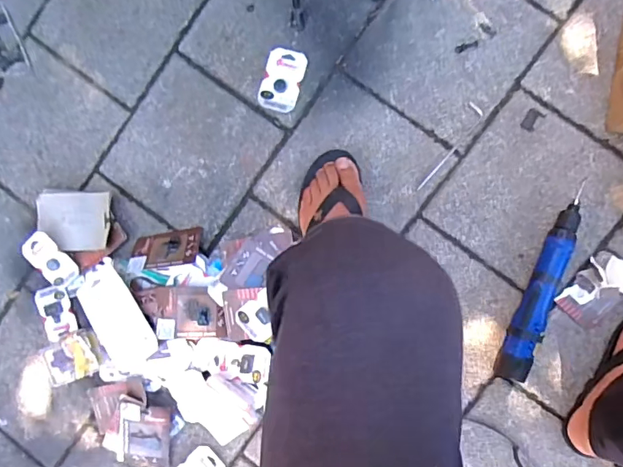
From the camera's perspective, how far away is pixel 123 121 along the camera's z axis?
85.1 cm

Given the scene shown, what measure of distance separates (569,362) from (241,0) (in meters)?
0.79

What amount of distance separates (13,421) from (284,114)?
73.8cm

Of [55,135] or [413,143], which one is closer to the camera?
[413,143]

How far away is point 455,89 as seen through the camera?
30.39 inches

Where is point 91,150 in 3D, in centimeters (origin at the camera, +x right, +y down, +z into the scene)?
(-38.8, -14.3, 85.3)

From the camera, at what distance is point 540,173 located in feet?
2.45

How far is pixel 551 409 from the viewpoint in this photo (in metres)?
0.73

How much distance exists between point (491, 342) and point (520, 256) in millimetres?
143

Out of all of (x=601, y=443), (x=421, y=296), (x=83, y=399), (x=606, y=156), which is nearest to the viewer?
(x=421, y=296)

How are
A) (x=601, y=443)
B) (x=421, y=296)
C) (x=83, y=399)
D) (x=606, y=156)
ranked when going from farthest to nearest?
(x=83, y=399) > (x=606, y=156) > (x=601, y=443) > (x=421, y=296)

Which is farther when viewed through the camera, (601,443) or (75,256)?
(75,256)

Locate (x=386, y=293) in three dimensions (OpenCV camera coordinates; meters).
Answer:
(0.043, 0.035, 0.270)

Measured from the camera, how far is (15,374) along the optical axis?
84.7cm

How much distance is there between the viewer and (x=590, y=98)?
742 mm

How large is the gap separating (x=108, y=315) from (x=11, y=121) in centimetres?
40.7

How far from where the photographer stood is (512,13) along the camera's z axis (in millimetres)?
765

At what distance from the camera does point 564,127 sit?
0.75 metres

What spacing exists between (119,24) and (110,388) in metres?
0.63

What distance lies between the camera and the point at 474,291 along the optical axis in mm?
757

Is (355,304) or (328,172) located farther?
(328,172)

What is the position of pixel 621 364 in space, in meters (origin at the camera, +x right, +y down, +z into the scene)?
(0.445, 0.190, 0.669)

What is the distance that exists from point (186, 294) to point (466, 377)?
1.542 feet
